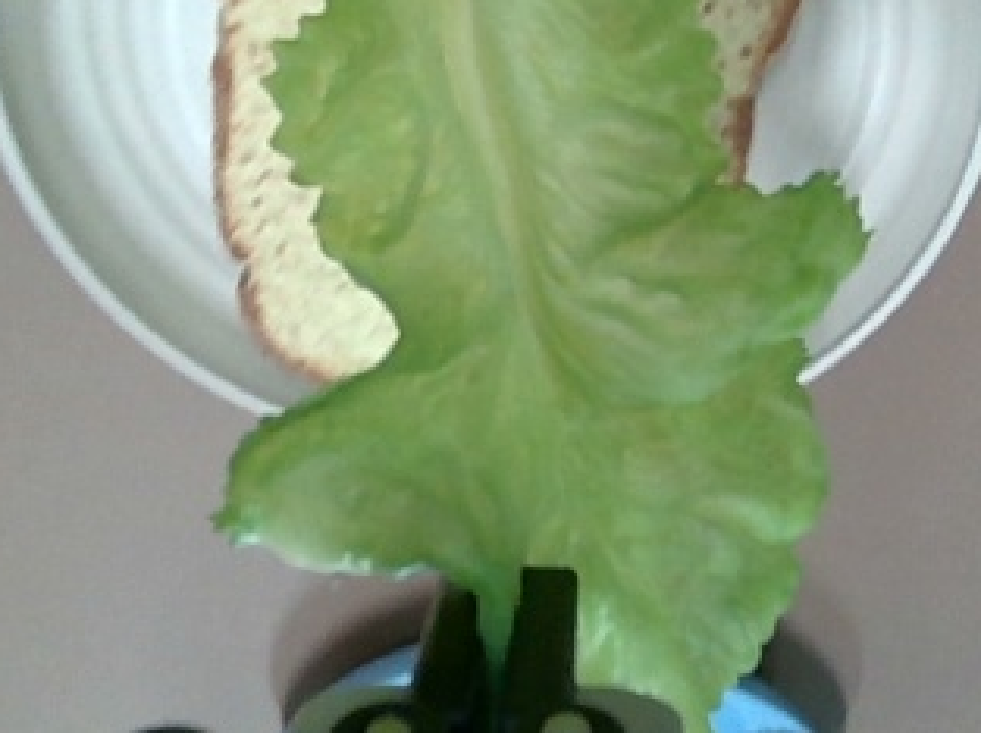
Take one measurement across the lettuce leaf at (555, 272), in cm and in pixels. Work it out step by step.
Actual size ≈ 6.1 cm
Edge pixels: (320, 236), (815, 313)
Size in the image = √((815 − 320)² + (313 − 236)²) = 501 px
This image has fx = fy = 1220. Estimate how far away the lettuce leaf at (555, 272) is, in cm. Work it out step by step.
Distance from the camera = focal length × actual size / size in the image = 1220 × 6.1 / 501 = 14.9 cm
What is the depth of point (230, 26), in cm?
22.8
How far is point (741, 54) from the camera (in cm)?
23.5
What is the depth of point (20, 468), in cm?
34.3
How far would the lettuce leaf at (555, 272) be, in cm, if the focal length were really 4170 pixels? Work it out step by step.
Distance from the camera = focal length × actual size / size in the image = 4170 × 6.1 / 501 = 50.8 cm
